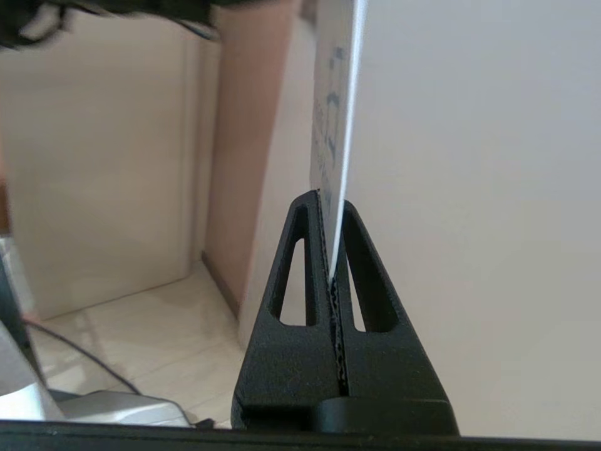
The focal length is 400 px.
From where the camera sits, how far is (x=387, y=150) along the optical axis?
0.542 meters

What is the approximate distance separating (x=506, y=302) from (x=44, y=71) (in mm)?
825

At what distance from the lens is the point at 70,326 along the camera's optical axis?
1044mm

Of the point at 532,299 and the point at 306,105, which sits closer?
the point at 532,299

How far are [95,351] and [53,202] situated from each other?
0.402 m

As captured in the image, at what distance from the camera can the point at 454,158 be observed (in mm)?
464

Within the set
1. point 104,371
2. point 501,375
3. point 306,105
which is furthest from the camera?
point 104,371

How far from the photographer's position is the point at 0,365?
0.361 m

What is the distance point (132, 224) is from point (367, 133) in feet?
2.271

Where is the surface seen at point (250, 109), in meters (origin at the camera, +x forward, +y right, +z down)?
(0.877, -0.112, -0.253)

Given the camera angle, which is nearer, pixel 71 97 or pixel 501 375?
pixel 501 375

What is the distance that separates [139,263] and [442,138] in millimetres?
887

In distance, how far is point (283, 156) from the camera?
2.455 ft

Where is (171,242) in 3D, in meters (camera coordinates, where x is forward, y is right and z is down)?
(1.113, -0.361, 0.048)

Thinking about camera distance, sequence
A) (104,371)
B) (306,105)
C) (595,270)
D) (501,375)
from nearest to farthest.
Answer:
1. (595,270)
2. (501,375)
3. (306,105)
4. (104,371)

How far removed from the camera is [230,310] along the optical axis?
3.772ft

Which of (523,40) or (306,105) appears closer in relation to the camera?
(523,40)

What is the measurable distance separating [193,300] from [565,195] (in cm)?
98.0

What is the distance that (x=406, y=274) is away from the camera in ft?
1.865

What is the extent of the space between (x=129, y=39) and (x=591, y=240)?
784 mm

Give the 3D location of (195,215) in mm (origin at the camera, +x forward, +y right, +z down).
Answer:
(1103, -293, -27)

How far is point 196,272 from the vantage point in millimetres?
1223

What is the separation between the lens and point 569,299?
39.9cm
